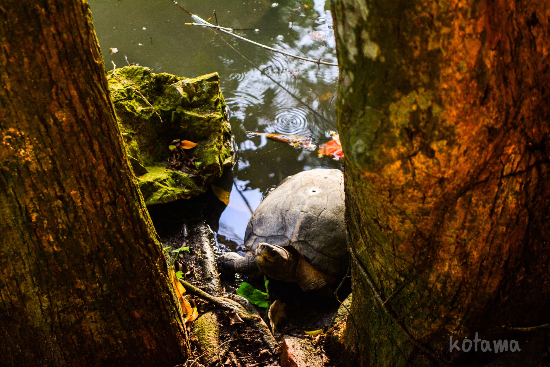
1. Which object lies further away from the lens, the moss-covered root at pixel <240, 311> or the turtle shell?
the turtle shell
2. What is the depth value of point <187, 235>?
1.59 m
3. Now determine: point <50, 246> or point <188, 188>, which is farther from the camera?
point <188, 188>
4. dist the moss-covered root at pixel <240, 311> to the turtle shell at pixel <305, 219>?
0.42 m
